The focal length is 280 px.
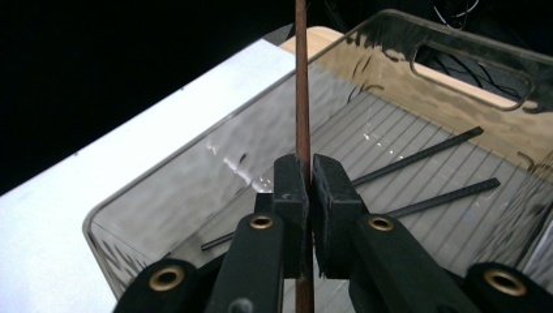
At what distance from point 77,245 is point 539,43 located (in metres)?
1.532

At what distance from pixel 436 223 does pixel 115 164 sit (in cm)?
27.1

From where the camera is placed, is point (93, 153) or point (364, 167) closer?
point (364, 167)

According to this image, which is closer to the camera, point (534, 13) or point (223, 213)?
point (223, 213)

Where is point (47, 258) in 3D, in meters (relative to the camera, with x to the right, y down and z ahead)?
(-0.174, 0.078, 0.214)

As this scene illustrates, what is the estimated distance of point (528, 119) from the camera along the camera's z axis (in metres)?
0.198

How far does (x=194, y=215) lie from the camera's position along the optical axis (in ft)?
0.672

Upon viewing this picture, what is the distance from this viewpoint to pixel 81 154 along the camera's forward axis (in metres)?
0.276

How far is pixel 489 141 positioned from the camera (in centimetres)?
22.2

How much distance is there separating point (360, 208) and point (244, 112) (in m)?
0.126

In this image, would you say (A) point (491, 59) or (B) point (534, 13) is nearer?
(A) point (491, 59)

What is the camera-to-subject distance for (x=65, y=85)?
16.14 inches

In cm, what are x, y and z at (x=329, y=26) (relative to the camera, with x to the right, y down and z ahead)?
(23.5, -57.4, 125.2)

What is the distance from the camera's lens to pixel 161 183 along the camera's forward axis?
16.6 cm

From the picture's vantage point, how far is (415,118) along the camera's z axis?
0.251 metres

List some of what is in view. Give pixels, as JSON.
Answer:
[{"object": "thin brown chopstick", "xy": [300, 78]}]

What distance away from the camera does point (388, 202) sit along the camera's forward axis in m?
0.206

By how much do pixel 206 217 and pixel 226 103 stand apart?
0.425 ft
